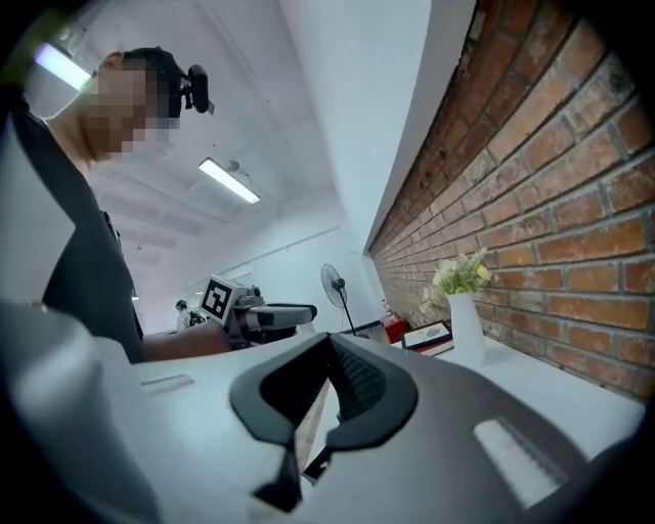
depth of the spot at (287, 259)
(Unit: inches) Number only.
128.8
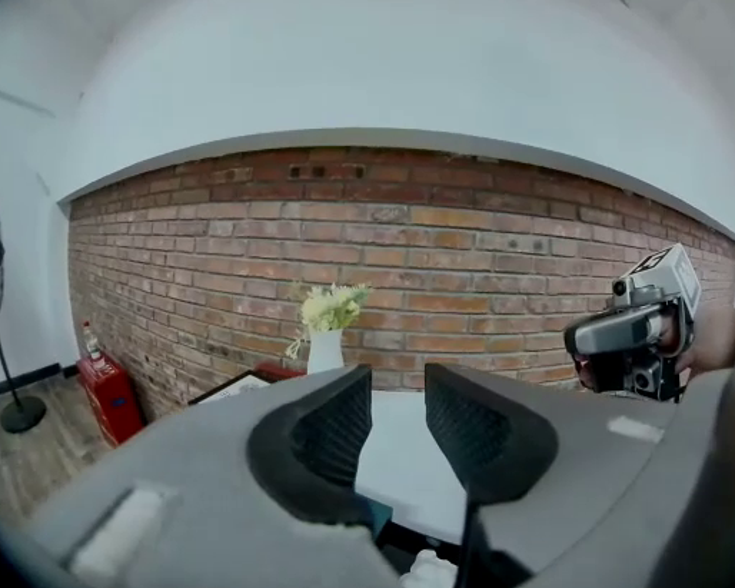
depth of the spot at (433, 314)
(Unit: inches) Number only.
22.7
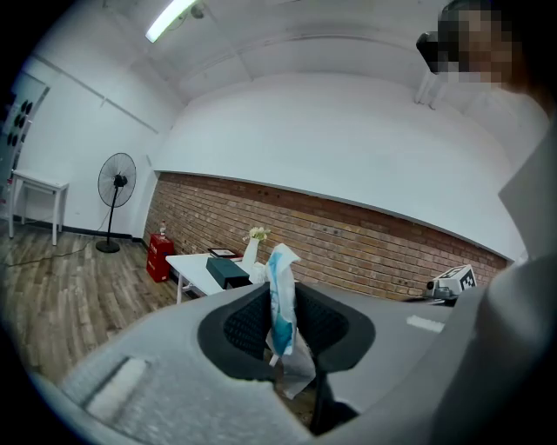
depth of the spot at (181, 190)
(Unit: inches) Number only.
62.2
